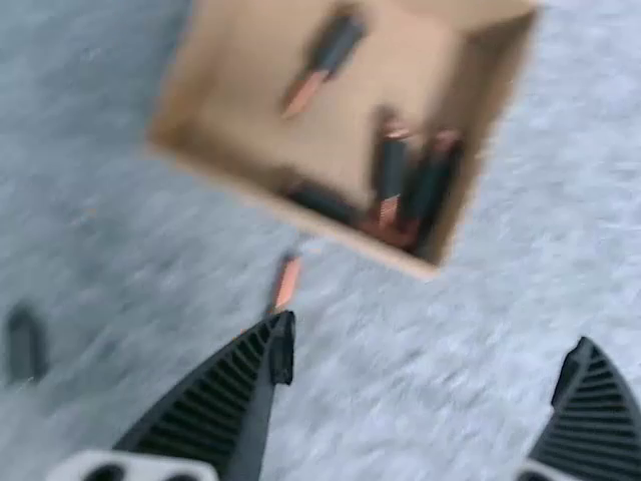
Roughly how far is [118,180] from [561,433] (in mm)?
251

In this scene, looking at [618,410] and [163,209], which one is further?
[163,209]

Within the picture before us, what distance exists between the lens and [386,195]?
25.5 cm

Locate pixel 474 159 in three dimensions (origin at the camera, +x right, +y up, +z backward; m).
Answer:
(0.073, 0.042, -0.233)

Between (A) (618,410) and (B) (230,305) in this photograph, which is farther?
(B) (230,305)

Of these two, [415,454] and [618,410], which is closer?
[618,410]

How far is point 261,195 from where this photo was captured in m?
0.213

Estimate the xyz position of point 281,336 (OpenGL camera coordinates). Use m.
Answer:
(-0.012, -0.023, -0.112)

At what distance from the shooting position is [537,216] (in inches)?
10.70

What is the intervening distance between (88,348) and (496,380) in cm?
23.7

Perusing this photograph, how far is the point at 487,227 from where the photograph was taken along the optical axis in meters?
0.270

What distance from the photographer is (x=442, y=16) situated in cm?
26.4

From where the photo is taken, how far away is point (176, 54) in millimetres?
263

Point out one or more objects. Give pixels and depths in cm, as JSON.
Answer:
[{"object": "bolt", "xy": [286, 281], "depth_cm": 25.7}]

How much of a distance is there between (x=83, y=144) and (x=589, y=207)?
0.299 meters

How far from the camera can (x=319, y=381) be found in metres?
0.264

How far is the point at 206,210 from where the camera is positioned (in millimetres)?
262

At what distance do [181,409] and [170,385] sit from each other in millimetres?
192
